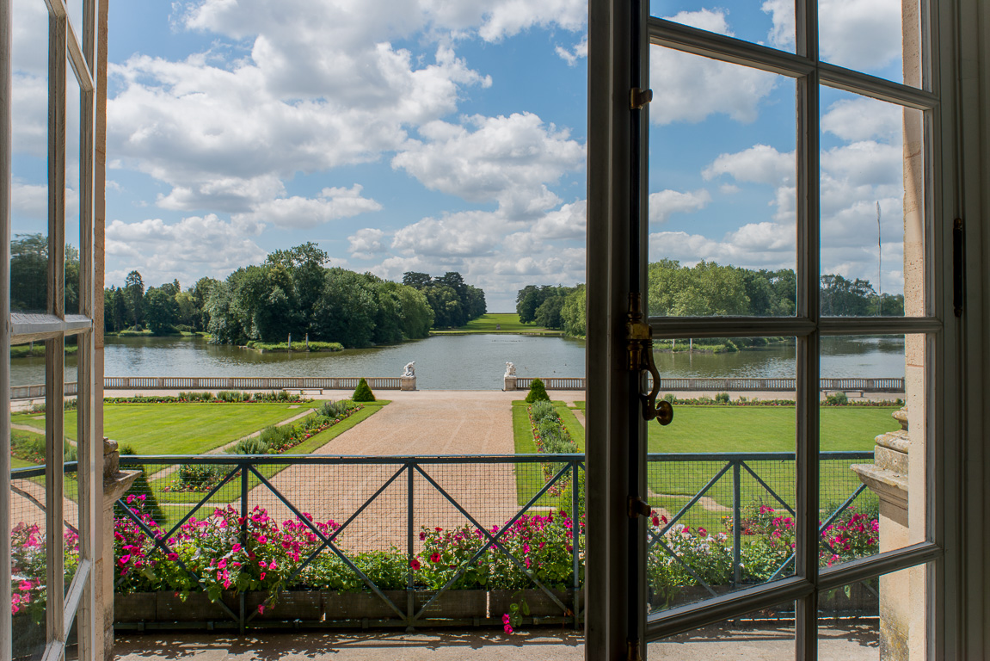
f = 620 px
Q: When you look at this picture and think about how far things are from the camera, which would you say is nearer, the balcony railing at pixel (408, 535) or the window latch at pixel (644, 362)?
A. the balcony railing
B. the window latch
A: B.
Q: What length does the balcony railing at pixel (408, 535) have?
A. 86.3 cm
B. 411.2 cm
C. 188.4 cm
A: B.
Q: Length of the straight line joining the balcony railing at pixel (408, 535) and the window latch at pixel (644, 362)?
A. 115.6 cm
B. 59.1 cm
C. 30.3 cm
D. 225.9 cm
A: D.
